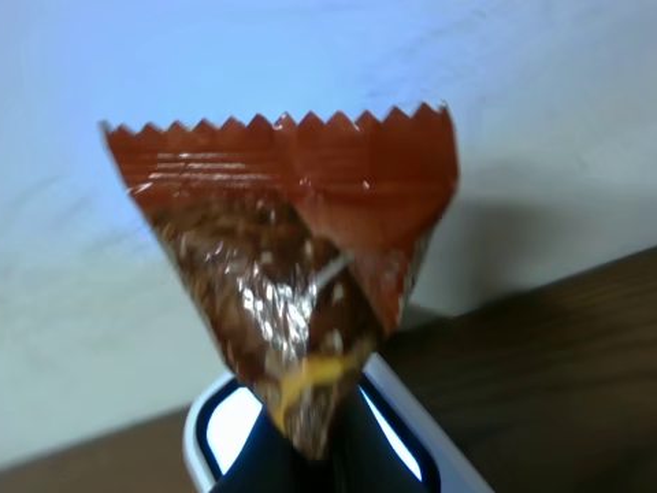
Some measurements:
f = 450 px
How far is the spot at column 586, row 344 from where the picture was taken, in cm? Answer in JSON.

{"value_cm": 22.4}

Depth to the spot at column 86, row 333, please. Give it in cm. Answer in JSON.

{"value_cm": 25.7}

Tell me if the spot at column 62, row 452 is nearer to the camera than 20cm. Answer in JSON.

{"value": false}

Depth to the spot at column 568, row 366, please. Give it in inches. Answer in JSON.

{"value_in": 8.7}

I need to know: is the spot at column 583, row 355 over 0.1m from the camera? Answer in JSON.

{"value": true}

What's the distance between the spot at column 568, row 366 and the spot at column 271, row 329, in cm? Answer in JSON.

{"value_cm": 20.1}

